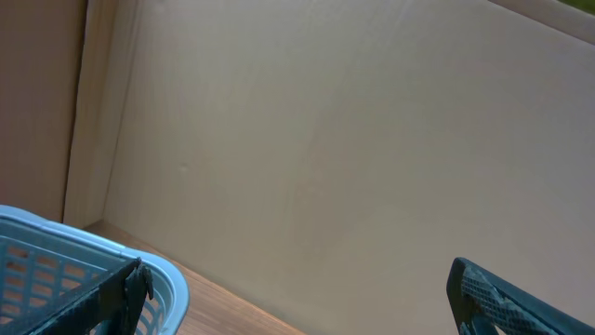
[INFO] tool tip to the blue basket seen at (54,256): 41.7 cm
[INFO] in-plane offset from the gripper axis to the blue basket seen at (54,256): left: 30.3 cm; down: 19.0 cm
